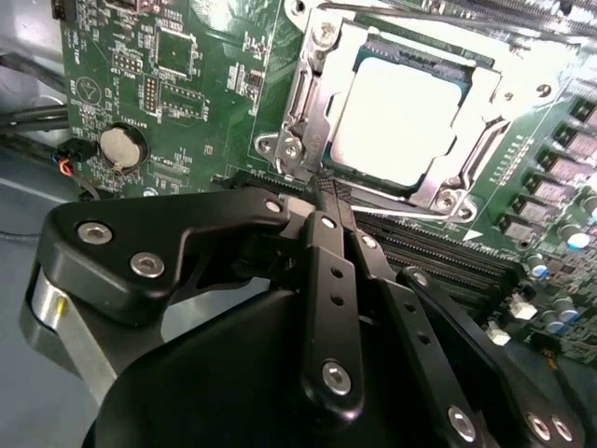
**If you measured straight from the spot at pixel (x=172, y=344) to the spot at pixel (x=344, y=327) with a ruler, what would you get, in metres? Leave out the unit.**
0.033

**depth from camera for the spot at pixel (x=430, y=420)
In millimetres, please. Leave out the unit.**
63

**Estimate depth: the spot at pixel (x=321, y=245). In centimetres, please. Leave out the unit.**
10.3

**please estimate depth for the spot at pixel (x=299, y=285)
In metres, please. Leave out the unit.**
0.092

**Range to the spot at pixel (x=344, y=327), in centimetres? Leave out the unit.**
7.5

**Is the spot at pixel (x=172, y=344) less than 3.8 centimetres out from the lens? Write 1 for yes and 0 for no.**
0

